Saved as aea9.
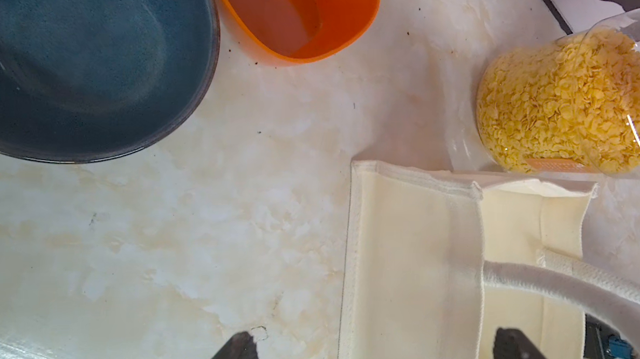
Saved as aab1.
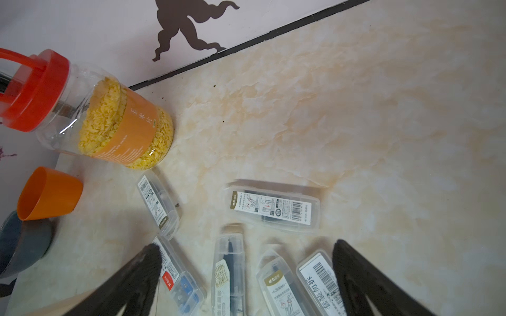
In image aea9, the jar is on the right.
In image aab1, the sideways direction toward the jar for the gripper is left.
